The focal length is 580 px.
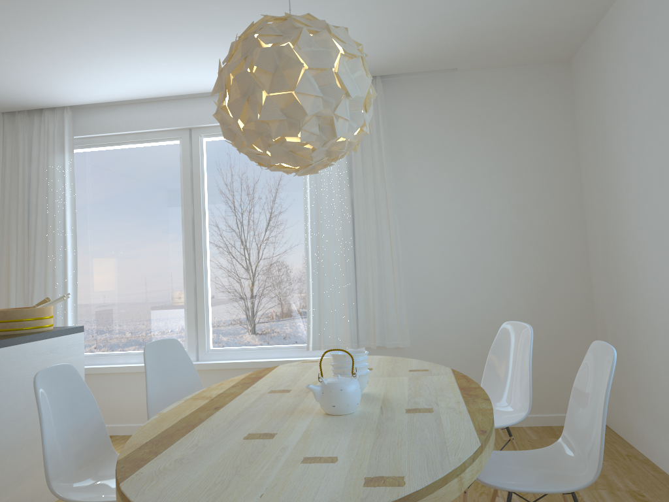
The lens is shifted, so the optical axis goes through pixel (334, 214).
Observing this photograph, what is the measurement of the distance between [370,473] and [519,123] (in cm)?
360

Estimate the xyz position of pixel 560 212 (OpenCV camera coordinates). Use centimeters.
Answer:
(169, -1, 434)

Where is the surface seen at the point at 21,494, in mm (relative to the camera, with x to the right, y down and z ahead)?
(-1619, 1450, 2995)

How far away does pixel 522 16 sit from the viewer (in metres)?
3.58

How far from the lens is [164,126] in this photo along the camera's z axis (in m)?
4.81

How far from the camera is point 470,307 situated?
14.3 ft

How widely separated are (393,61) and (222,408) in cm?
291

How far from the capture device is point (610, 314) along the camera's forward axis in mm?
3905

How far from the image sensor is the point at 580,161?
434cm

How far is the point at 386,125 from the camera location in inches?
177

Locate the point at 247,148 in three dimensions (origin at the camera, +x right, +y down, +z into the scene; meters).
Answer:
(-0.32, -0.24, 2.15)

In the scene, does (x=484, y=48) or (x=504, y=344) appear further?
(x=484, y=48)

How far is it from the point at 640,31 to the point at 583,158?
1.30m

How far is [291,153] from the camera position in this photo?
2.13m

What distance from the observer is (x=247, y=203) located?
15.6ft

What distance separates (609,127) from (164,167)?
3.41m

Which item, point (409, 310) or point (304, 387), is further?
point (409, 310)

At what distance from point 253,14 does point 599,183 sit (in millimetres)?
2543

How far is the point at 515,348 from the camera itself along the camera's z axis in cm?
288

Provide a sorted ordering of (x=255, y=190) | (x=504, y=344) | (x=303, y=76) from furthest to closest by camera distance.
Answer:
(x=255, y=190) > (x=504, y=344) > (x=303, y=76)

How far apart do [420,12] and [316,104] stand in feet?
5.65

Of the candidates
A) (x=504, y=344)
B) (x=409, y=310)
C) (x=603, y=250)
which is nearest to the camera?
(x=504, y=344)

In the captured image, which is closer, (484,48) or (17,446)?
(17,446)
